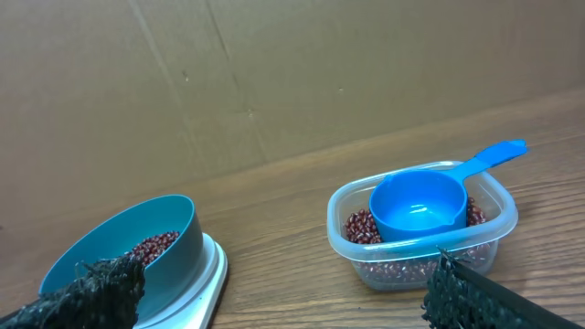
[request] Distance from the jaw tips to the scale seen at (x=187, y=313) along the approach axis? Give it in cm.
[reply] About 14.4 cm.
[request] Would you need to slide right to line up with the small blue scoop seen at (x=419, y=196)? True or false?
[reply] True.
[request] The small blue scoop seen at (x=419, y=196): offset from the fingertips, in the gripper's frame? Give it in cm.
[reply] Right by 13.8 cm; down by 9.4 cm; forward by 20.4 cm.
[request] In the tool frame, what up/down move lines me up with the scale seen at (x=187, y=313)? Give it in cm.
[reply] Down by 20.2 cm.
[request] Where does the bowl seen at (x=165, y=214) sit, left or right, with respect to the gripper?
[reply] Left.
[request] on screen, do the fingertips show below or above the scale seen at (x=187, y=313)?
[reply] Above.
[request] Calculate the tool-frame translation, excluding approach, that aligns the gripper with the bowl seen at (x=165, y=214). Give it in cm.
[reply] Left by 17.0 cm; down by 15.8 cm.
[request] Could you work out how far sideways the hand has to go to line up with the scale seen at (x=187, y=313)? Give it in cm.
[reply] Left by 10.9 cm.
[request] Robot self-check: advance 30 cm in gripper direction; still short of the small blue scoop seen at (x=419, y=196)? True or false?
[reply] False.
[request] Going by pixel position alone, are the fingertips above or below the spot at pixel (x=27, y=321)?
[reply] Above.
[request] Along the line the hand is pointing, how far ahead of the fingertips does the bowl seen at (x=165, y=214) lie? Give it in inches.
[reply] About 10.3 in.
